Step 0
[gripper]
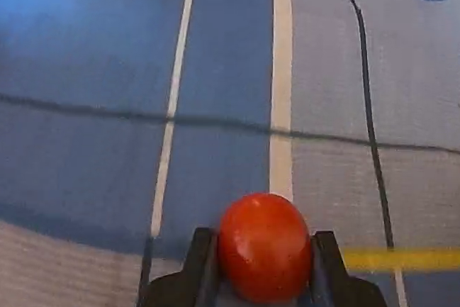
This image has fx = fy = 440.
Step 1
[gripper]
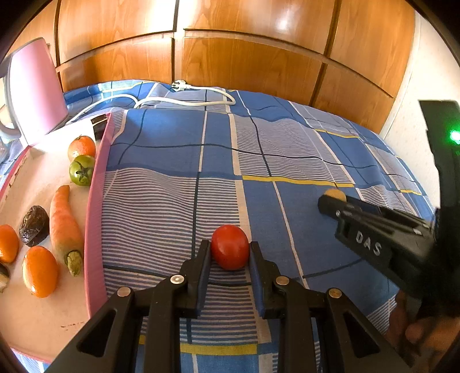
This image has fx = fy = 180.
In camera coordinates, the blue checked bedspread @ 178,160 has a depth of 0.185 metres.
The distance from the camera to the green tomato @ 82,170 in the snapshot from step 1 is 0.122 metres.
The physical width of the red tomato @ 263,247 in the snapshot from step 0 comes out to 0.025 metres.
